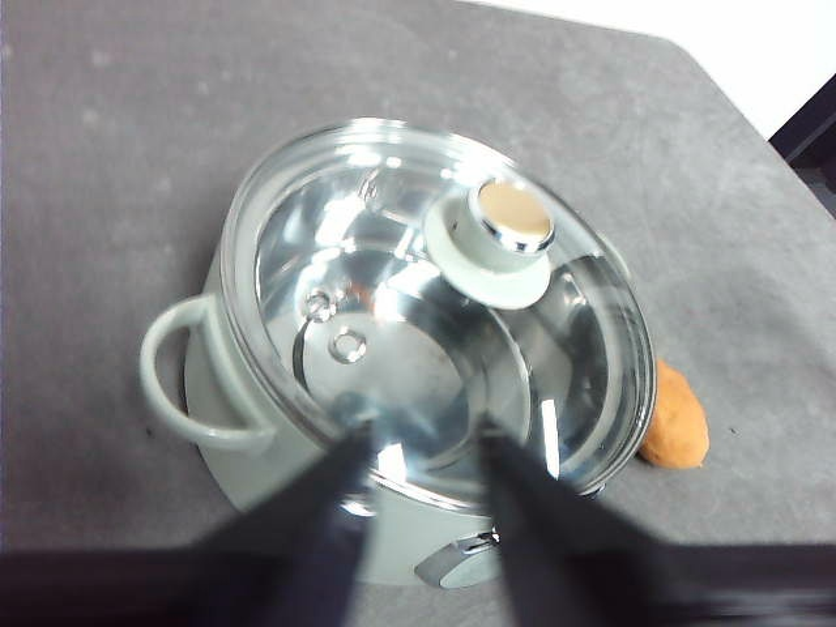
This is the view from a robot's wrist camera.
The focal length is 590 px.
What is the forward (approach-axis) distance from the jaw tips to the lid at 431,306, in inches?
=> 12.1 inches or so.
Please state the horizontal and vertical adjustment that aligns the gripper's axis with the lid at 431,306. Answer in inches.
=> Go 0.1 inches right and 3.1 inches down.
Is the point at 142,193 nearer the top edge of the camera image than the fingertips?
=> Yes.
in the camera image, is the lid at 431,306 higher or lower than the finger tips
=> The lid at 431,306 is higher in the camera image.
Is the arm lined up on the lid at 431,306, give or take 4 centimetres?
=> no
